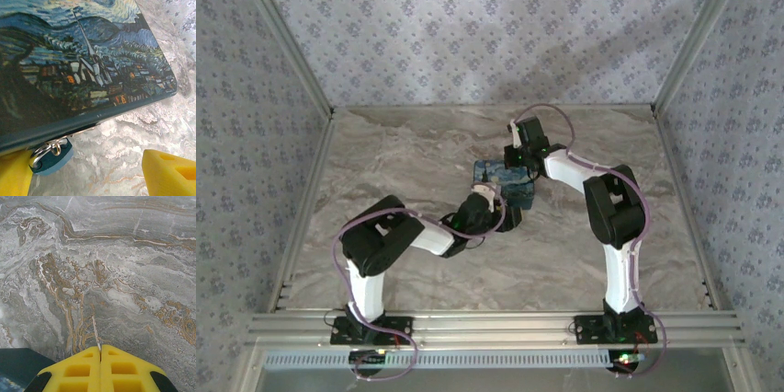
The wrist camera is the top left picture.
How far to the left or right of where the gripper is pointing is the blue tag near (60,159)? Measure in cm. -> 1.4 cm to the left
